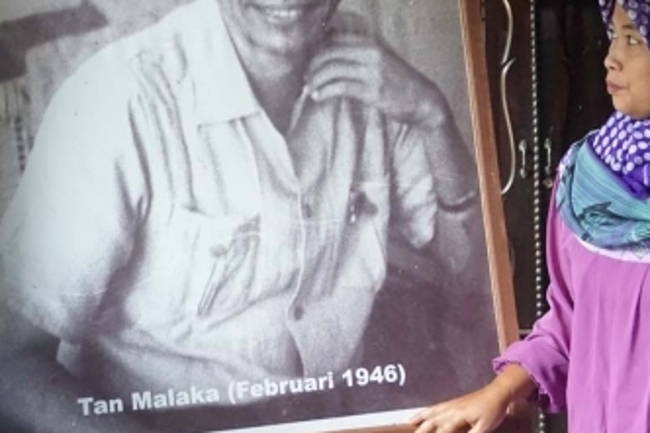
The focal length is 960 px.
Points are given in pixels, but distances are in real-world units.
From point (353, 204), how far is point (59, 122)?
0.39 m

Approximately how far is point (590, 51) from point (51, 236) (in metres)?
1.79

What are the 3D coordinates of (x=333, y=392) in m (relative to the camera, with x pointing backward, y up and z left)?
(-1.27, -0.23, -0.01)

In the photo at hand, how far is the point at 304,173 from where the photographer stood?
1239 millimetres

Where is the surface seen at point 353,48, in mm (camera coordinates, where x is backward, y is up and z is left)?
(-1233, 219, -37)

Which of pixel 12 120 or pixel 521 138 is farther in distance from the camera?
pixel 521 138

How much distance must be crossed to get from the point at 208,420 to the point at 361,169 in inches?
14.7

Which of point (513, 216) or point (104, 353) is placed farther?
point (513, 216)

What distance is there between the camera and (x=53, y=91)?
1144 millimetres

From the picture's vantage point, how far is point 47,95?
114 centimetres

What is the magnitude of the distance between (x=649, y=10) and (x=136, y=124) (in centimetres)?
64

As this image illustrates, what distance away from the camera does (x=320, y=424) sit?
1.27 metres

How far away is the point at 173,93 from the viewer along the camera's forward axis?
1.19 metres

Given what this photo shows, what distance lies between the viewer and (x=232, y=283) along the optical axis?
1.23 metres

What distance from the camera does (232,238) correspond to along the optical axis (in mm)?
1228

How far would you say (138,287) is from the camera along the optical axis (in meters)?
1.20

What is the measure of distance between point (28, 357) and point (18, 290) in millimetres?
83

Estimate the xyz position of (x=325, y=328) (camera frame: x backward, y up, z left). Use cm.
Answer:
(-126, -14, 0)

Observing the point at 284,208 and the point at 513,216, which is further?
the point at 513,216

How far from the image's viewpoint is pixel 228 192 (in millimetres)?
1221

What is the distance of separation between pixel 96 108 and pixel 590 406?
0.72 m
